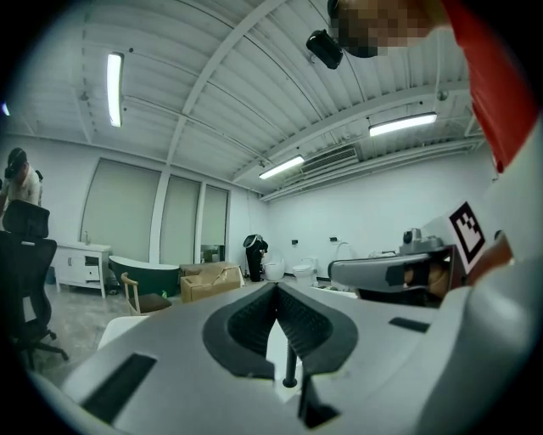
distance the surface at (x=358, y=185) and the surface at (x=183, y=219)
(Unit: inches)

168.6 inches

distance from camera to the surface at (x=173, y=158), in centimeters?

236.7 centimeters

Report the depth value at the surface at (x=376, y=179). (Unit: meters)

2.429 meters

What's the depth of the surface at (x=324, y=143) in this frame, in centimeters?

227.5 centimeters

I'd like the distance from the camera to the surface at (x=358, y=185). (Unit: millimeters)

2707 millimeters

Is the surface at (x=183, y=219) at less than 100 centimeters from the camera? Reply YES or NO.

NO

